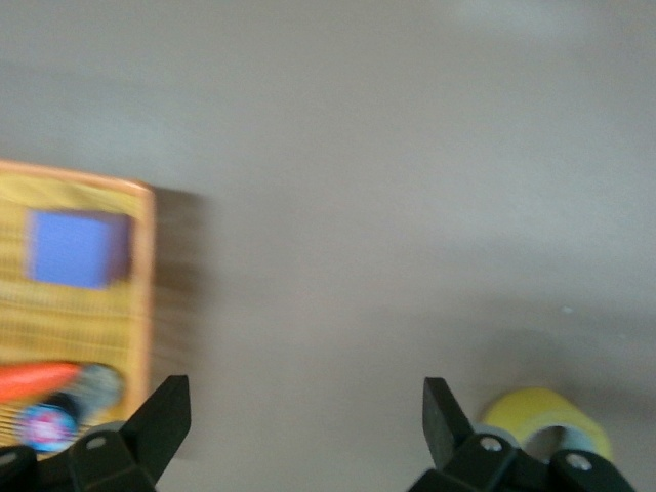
In this image, which is closer: pixel x=137, y=473 or pixel x=306, y=93?
=> pixel x=137, y=473
Does the gap between the lens and pixel x=422, y=346 exceed 30 inches? Write 1 for yes and 0 for no.
=> 0
distance camera pixel x=344, y=361
=> 16.6 inches
Tell me the distance between pixel x=268, y=148 and pixel x=422, y=346.
=> 10.3 inches
Pixel x=268, y=148 — depth?
=> 15.6 inches
Work out how far pixel x=474, y=363 is from the camera's viewpoint.
=> 16.8 inches
What's the depth to pixel x=521, y=91?
=> 15.5 inches
